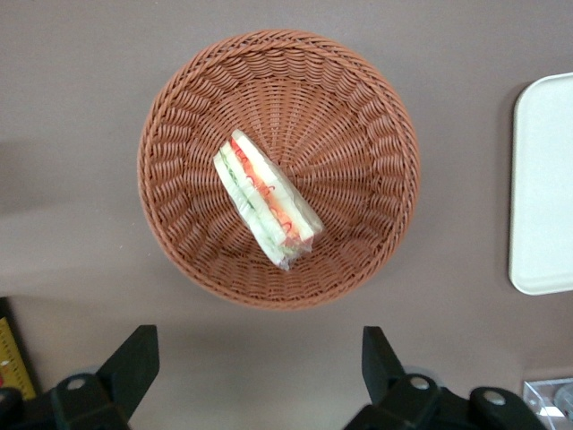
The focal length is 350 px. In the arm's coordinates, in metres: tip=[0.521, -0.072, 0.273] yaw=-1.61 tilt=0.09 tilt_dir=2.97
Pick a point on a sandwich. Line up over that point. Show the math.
Sandwich: at (267, 200)
Spot straight below the gripper: (276, 235)
Gap right in the picture: about -0.009 m
Gap up in the picture: about 0.027 m
Picture right, in the arm's axes = (cos(yaw), sin(yaw)) = (cos(-1.61), sin(-1.61)) = (-0.039, -0.999)
Picture up, in the arm's axes = (-sin(yaw), cos(yaw)) = (0.999, -0.039)
Move = gap right * picture right + gap up * picture up = -0.009 * (-0.039, -0.999) + 0.027 * (0.999, -0.039) = (0.027, 0.008) m
Target = tip + move = (0.521, -0.072) + (0.027, 0.008) = (0.548, -0.064) m
Length of the move = sqrt(0.027^2 + 0.008^2) = 0.028 m
Lined up already (within 0.02 m)? 0.028 >= 0.02, so no
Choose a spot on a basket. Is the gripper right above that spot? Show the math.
Basket: at (358, 134)
Spot straight below the gripper: (276, 235)
Gap right in the picture: about 0.089 m
Gap up in the picture: about 0.085 m
Picture right, in the arm's axes = (cos(yaw), sin(yaw)) = (cos(-1.61), sin(-1.61)) = (-0.039, -0.999)
Picture up, in the arm's axes = (-sin(yaw), cos(yaw)) = (0.999, -0.039)
Move = gap right * picture right + gap up * picture up = 0.089 * (-0.039, -0.999) + 0.085 * (0.999, -0.039) = (0.081, -0.092) m
Target = tip + move = (0.521, -0.072) + (0.081, -0.092) = (0.602, -0.164) m
Length of the move = sqrt(0.081^2 + (-0.092)^2) = 0.123 m
Lined up (within 0.02 m)? 0.123 >= 0.02, so no
